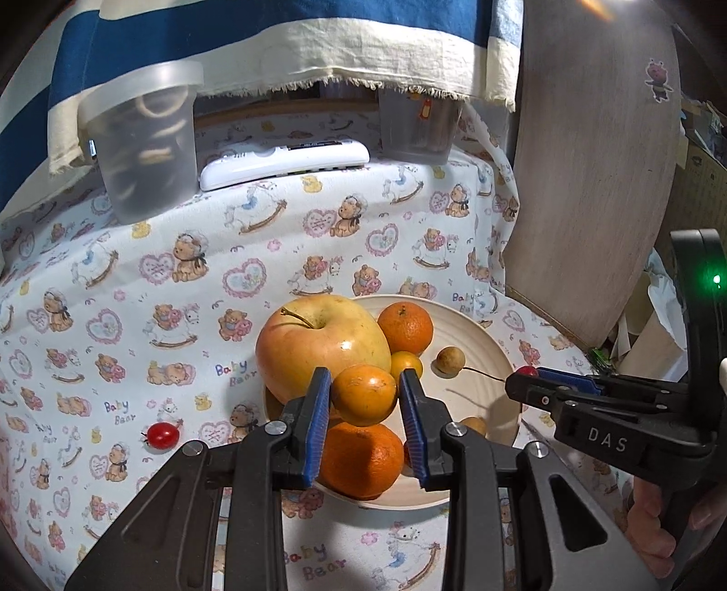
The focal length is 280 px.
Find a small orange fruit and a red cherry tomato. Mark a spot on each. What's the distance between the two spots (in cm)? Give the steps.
Small orange fruit: at (407, 327), depth ≈ 22.3 cm
Red cherry tomato: at (162, 436), depth ≈ 15.3 cm
Gap across the image ≈ 20.5 cm
Depth gap = 22.3 - 15.3 = 7.0 cm
Total distance = sqrt(gap across the image^2 + depth gap^2) = sqrt(20.5^2 + 7.0^2) = 21.7 cm
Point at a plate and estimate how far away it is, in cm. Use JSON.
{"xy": [468, 394], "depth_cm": 21.0}
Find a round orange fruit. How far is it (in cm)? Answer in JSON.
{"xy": [364, 390], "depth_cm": 10.3}
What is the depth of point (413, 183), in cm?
24.0
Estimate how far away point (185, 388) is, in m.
0.207
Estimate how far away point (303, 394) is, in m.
0.148
